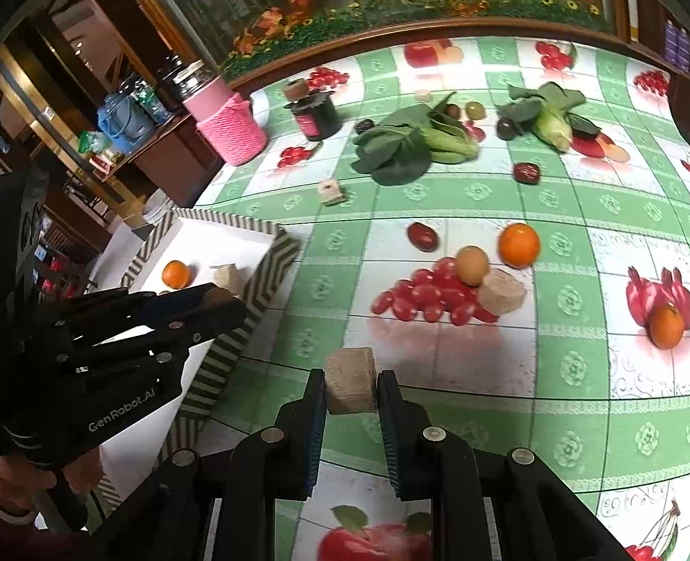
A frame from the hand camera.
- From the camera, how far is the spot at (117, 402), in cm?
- 7.6 centimetres
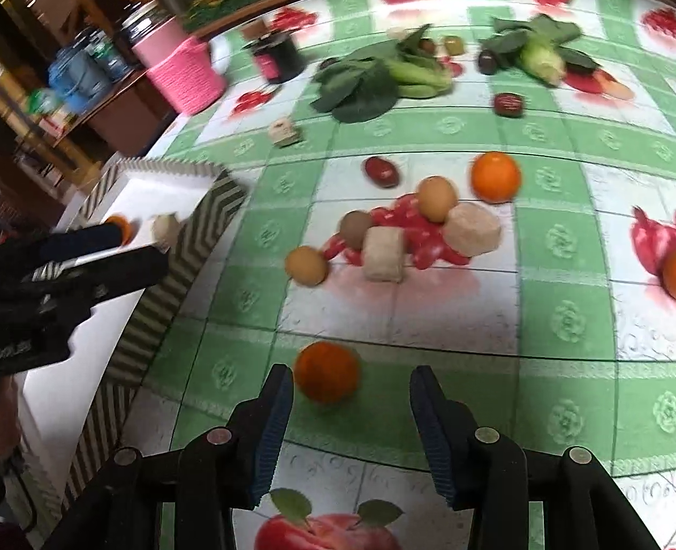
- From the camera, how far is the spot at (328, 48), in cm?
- 37.7 centimetres
